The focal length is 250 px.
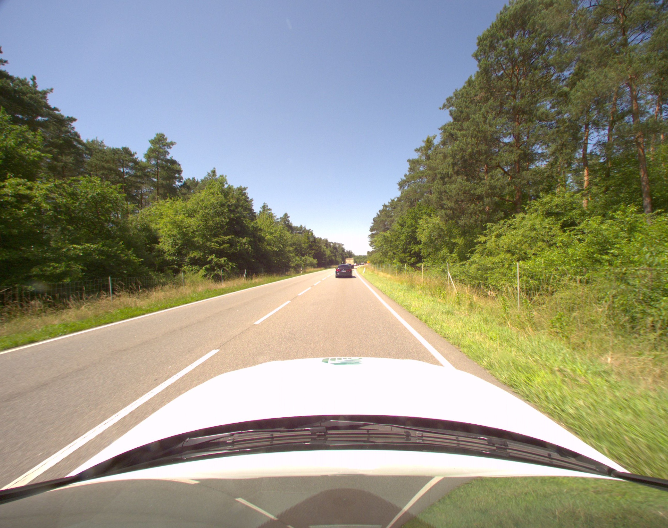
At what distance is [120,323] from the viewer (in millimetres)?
6836

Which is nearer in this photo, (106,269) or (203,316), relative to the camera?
(203,316)

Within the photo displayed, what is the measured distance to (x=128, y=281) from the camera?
17192 millimetres

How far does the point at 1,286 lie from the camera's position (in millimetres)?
11932

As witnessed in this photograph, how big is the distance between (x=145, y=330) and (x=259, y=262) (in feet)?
97.5

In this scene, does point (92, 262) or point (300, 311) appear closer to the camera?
point (300, 311)

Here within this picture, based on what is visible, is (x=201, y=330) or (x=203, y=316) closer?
(x=201, y=330)

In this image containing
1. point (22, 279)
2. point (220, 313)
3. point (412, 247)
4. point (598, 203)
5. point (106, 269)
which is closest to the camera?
point (220, 313)

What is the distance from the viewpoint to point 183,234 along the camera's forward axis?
24.6 m

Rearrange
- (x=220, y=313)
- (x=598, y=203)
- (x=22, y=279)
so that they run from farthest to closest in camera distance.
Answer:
1. (x=598, y=203)
2. (x=22, y=279)
3. (x=220, y=313)

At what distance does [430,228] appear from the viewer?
23.8 meters

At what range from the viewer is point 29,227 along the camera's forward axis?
1428 centimetres

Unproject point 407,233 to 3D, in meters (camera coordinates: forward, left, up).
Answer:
(36.40, -9.95, 4.13)

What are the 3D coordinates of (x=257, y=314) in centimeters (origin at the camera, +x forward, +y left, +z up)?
(773, 250, -158)

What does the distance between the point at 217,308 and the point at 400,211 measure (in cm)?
4452

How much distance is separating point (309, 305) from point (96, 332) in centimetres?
582

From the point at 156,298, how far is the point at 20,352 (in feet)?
25.8

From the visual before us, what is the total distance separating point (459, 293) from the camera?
9.18 metres

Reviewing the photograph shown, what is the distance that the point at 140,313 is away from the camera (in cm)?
808

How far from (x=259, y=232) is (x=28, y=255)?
23.2m

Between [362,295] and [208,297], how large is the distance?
7.42m

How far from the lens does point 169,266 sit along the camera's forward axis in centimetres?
2503

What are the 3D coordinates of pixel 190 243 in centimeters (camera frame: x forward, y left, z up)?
(2746, 1626, 205)
